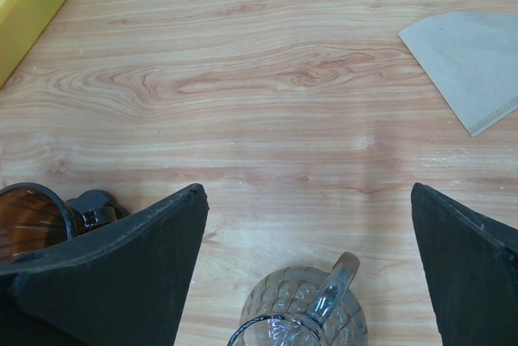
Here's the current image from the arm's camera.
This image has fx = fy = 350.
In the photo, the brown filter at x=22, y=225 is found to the left of the gripper.
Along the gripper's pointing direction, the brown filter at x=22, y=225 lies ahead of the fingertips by 2.8 inches.
